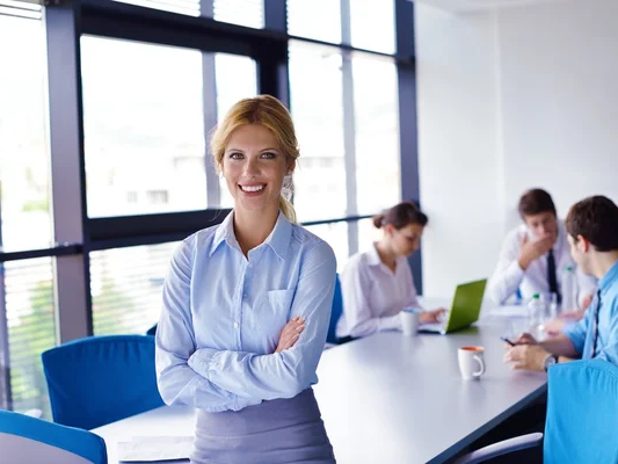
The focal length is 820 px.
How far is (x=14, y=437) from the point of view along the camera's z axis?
163 cm

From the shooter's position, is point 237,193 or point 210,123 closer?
point 237,193

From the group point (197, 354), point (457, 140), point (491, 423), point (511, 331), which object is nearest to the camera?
point (197, 354)

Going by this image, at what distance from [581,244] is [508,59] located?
3.98 meters

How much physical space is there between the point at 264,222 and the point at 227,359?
0.38 metres

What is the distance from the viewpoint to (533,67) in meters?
6.68

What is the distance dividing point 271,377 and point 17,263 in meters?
2.41

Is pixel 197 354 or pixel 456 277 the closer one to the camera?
pixel 197 354

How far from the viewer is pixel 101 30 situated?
4.30 m

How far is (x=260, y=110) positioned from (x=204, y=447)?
836mm

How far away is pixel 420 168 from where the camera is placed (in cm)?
732

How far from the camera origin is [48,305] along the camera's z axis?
4058 millimetres

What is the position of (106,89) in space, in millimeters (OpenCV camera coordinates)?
(-1084, -759, 4374)

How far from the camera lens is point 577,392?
2.22m

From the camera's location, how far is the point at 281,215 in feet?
6.93

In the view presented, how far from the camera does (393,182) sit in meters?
7.43

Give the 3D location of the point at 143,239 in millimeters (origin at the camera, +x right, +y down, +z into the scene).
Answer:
(-897, 41, 4429)

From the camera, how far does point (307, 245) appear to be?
2.05 meters

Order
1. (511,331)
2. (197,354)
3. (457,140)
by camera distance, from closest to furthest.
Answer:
(197,354), (511,331), (457,140)

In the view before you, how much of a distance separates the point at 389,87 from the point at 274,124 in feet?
17.8

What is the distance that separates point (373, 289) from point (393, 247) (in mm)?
253

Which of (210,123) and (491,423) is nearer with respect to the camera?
(491,423)

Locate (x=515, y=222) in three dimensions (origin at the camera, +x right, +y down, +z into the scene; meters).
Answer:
(1.74, -0.08, 6.90)
